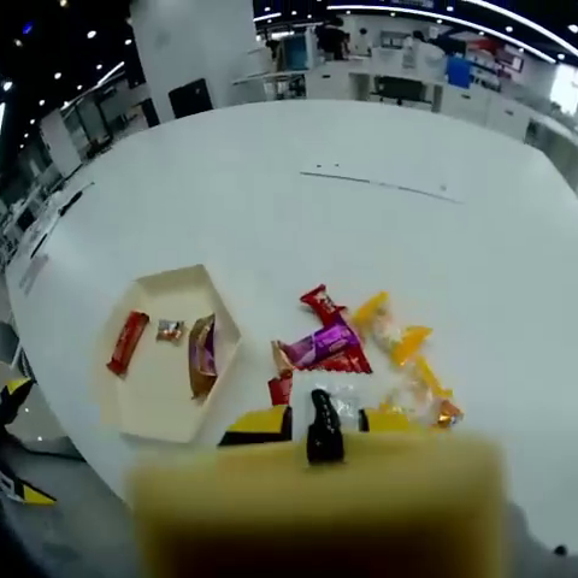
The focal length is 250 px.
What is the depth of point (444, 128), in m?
0.575
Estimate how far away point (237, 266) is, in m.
0.307
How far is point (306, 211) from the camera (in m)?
0.358
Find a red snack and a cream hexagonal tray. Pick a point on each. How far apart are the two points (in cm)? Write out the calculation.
Red snack: pixel (326, 310), depth ≈ 25.2 cm
Cream hexagonal tray: pixel (147, 403), depth ≈ 20.7 cm
Gap in the image plane ≈ 22.2 cm
Depth gap = 25.2 − 20.7 = 4.5 cm
Distance = √(gap in the image plane² + depth gap²) = √(22.2² + 4.5²) = 22.7 cm
